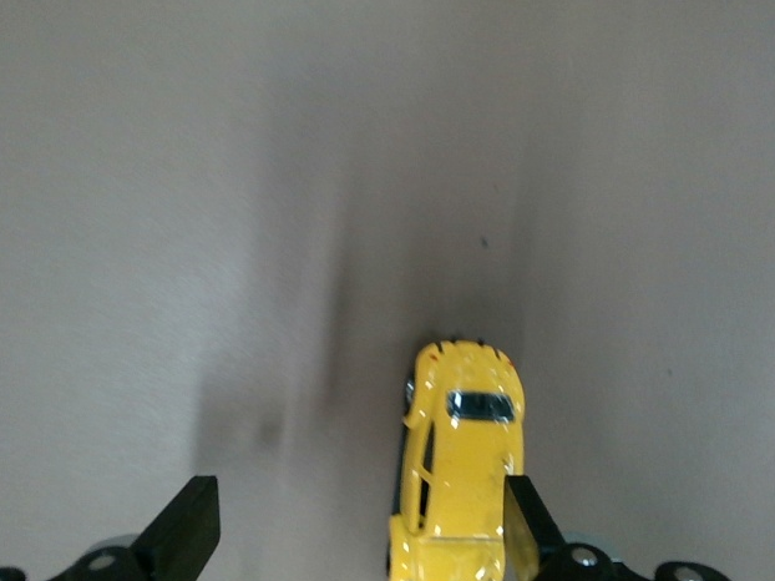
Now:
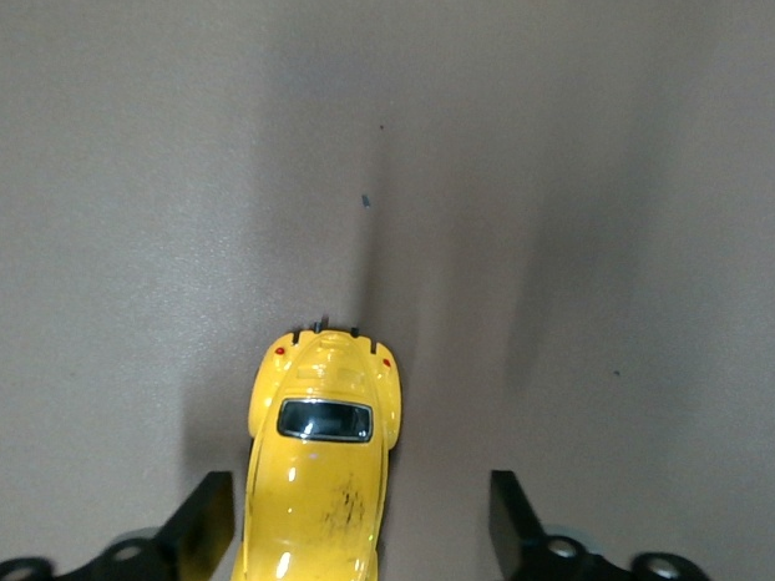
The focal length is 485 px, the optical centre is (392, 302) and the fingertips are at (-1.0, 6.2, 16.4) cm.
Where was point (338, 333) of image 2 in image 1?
[470, 343]
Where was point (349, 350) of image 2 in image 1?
[484, 356]
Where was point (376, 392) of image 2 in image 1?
[508, 385]
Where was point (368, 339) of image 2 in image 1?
[491, 348]
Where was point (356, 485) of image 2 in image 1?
[508, 453]
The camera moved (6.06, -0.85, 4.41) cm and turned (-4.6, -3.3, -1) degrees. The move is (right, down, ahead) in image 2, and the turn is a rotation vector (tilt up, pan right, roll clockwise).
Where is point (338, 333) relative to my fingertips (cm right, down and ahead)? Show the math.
In image 1: (470, 343)
Lens distortion: small
Without the rotation = (470, 343) rotated by (4.6, 3.3, 1) degrees = (498, 306)
Shift in x = 498 − 338 = 160 px
Pixels from centre = 498 − 392 = 106 px
Depth = (focal length × move right − pixels from centre × move ahead) ÷ shift = (485 × 6.06 − 106 × 4.41) ÷ 160 = (2939.1 − 467.46) ÷ 160 = 2471.64 ÷ 160 = 15.4 cm
Right of the camera = (x − centre x) × depth ÷ focal length = (338 − 392) × 15.4 ÷ 485 = -1.7 cm
Down from the camera = (y − centre y) × depth ÷ focal length = (333 − 302) × 15.4 ÷ 485 = 1.0 cm
Offset = (right, down, depth) − fingertips = (-1.7, 1.0, 15.4) − (-1.0, 6.2, 16.4) = (-0.7, -5.2, -1.0) cm
Is that point where the fingertips would close? no
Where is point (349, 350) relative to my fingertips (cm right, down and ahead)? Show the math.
In image 1: (484, 356)
Lens distortion: small
Without the rotation = (484, 356) rotated by (4.6, 3.3, 1) degrees = (512, 319)
Shift in x = 512 − 349 = 163 px
Pixels from centre = 512 − 392 = 120 px
Depth = (focal length × move right − pixels from centre × move ahead) ÷ shift = (485 × 6.06 − 120 × 4.41) ÷ 163 = (2939.1 − 529.2) ÷ 163 = 2409.9 ÷ 163 = 14.8 cm
Right of the camera = (x − centre x) × depth ÷ focal length = (349 − 392) × 14.8 ÷ 485 = -1.3 cm
Down from the camera = (y − centre y) × depth ÷ focal length = (350 − 302) × 14.8 ÷ 485 = 1.5 cm
Offset = (right, down, depth) − fingertips = (-1.3, 1.5, 14.8) − (-1.0, 6.2, 16.4) = (-0.3, -4.7, -1.6) cm
Is that point where the fingertips would close? no
